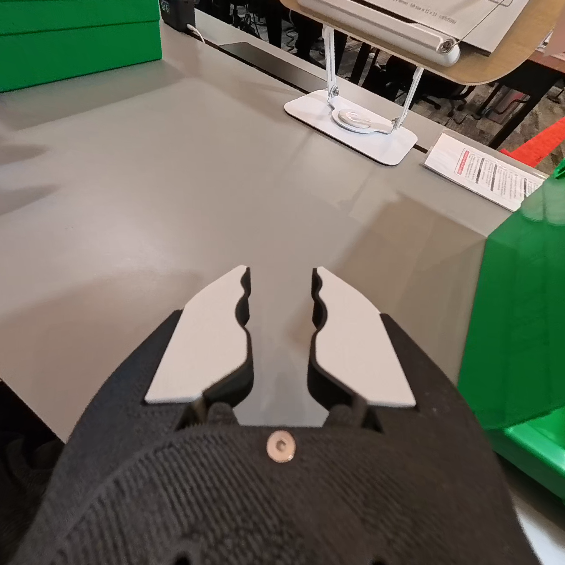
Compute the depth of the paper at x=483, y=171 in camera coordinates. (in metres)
0.436 metres.
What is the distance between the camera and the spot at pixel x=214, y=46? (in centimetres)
53.0 centimetres.
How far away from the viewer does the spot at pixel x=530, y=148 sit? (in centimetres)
206.5 centimetres.
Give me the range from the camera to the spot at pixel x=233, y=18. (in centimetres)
230.6 centimetres.
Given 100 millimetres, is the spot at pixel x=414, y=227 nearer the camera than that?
No.
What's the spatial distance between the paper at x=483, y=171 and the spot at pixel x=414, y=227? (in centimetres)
27.2 centimetres.
